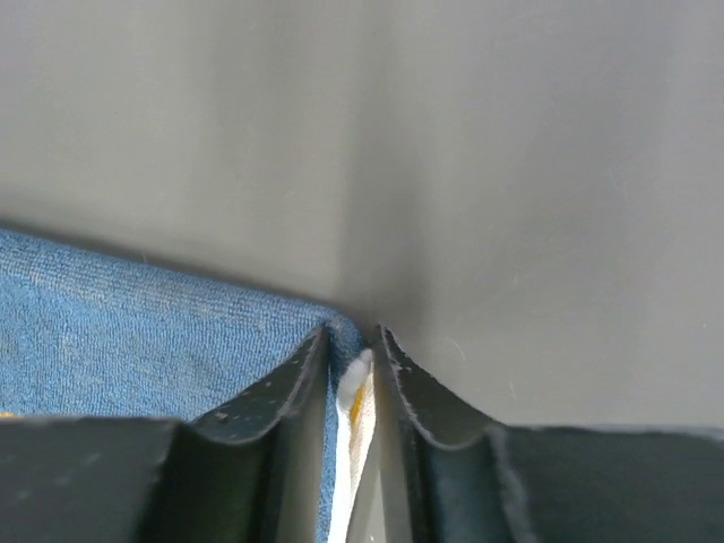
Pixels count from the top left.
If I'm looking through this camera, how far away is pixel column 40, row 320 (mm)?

159 millimetres

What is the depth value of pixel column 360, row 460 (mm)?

156 millimetres

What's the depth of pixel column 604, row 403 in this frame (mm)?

146 millimetres

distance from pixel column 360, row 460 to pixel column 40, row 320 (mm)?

126 millimetres

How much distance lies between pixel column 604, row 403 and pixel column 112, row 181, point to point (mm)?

184 millimetres

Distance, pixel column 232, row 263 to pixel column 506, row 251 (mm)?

91 millimetres

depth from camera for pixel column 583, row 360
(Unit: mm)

144 millimetres

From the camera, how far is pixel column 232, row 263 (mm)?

153 millimetres

